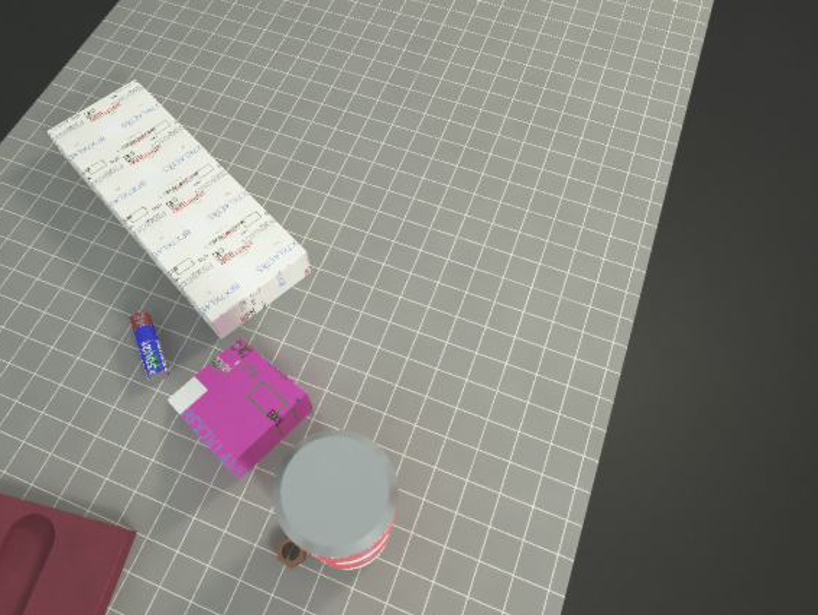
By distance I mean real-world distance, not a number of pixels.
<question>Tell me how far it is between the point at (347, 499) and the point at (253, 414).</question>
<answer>5.5 inches</answer>
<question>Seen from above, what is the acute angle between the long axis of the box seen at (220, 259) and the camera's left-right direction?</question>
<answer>47°</answer>
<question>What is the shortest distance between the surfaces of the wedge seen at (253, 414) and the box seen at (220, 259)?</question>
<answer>0.3 inches</answer>
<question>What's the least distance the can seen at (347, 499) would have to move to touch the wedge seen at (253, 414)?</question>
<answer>1.7 inches</answer>
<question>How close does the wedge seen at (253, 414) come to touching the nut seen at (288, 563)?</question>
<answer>1.9 inches</answer>
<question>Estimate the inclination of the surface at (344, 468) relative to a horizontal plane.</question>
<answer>0°</answer>
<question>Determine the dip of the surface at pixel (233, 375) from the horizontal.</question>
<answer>26°</answer>
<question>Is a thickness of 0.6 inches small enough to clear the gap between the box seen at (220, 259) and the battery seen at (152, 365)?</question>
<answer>yes</answer>
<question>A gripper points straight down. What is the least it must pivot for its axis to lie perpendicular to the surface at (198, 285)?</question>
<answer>0°</answer>
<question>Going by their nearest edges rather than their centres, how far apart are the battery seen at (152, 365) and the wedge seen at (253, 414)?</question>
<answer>0.5 inches</answer>
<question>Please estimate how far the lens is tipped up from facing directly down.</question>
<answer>27°</answer>
